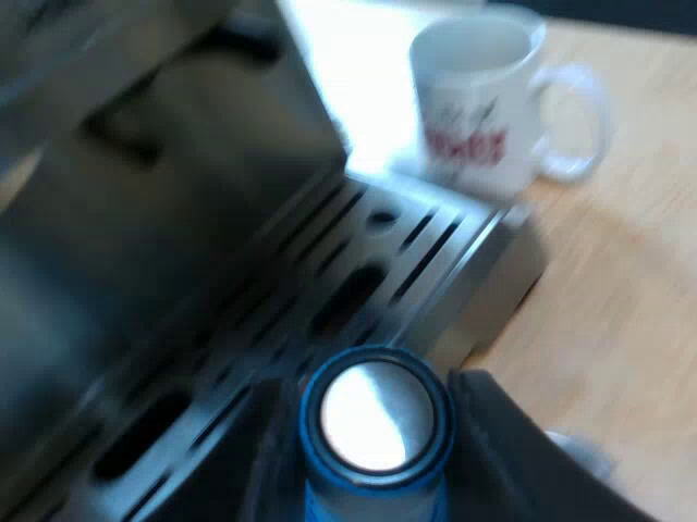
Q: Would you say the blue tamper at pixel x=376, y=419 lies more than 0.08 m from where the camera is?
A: Yep
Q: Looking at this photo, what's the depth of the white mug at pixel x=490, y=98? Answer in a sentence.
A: The distance between the lens and the white mug at pixel x=490, y=98 is 0.374 m.
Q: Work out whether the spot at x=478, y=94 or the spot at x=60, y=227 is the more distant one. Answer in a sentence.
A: Comparing how far the spot at x=478, y=94 and the spot at x=60, y=227 are from the camera, the farther is the spot at x=478, y=94.
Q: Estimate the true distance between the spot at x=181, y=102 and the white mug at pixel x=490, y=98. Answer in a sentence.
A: The distance from the spot at x=181, y=102 to the white mug at pixel x=490, y=98 is 0.171 m.
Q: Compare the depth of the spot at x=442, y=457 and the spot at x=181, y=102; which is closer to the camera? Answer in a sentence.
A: Between the spot at x=442, y=457 and the spot at x=181, y=102, the lens is nearest to the spot at x=442, y=457.
